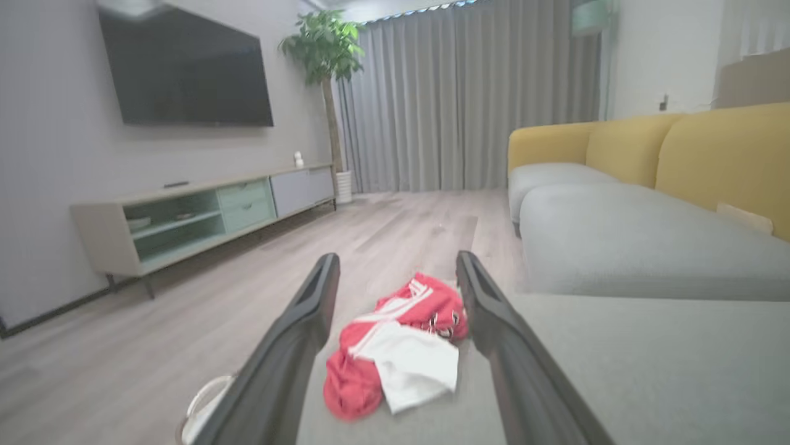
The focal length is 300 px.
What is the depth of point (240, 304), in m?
1.39
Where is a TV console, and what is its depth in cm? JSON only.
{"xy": [203, 213], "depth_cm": 182.9}
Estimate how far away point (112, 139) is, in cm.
161.7
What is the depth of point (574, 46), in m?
3.15
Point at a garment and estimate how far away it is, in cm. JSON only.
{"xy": [398, 348], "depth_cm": 34.7}
